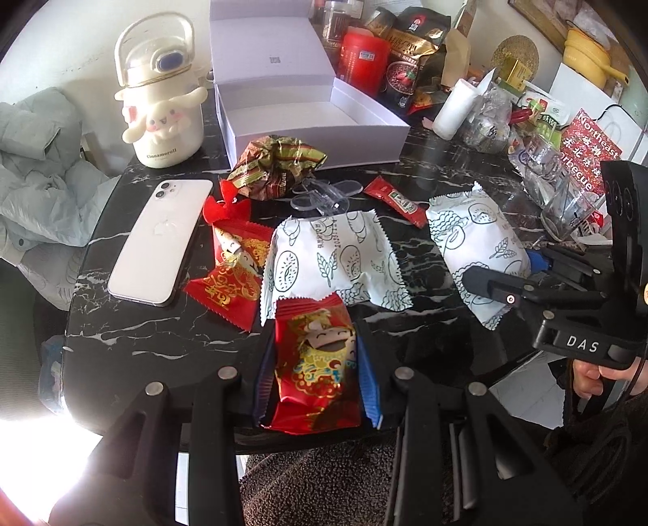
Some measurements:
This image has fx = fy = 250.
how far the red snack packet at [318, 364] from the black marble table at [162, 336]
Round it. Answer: 0.13 m
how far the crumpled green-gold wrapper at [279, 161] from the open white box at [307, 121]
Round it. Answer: 0.20 m
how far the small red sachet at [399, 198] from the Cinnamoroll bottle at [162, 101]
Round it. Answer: 0.28 m
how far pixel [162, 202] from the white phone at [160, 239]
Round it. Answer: 0.05 m
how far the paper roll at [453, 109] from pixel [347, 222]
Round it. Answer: 0.40 m
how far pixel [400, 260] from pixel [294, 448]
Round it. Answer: 0.18 m
